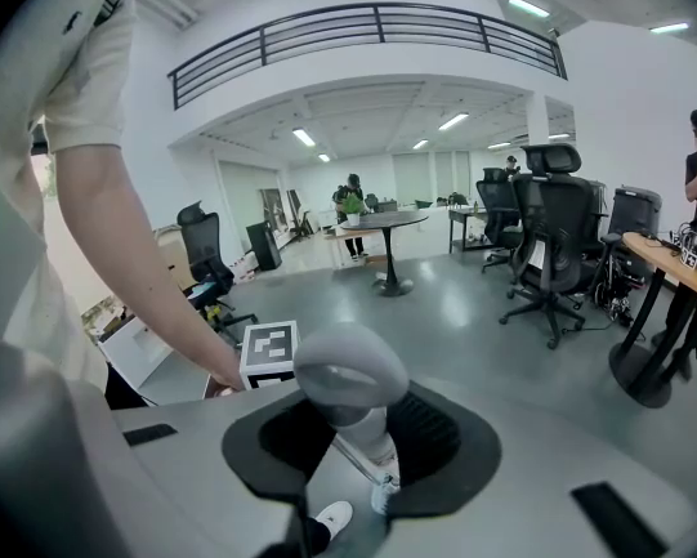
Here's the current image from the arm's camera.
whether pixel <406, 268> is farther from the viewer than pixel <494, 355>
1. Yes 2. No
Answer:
1. Yes
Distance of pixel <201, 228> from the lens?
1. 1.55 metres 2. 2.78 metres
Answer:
1. 1.55 metres
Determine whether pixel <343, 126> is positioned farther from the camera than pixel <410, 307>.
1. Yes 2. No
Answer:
1. Yes
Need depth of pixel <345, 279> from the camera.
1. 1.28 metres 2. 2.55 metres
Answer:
2. 2.55 metres
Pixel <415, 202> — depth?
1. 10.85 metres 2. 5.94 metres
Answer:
2. 5.94 metres
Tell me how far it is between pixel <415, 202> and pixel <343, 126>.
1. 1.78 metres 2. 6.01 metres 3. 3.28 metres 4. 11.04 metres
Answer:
3. 3.28 metres
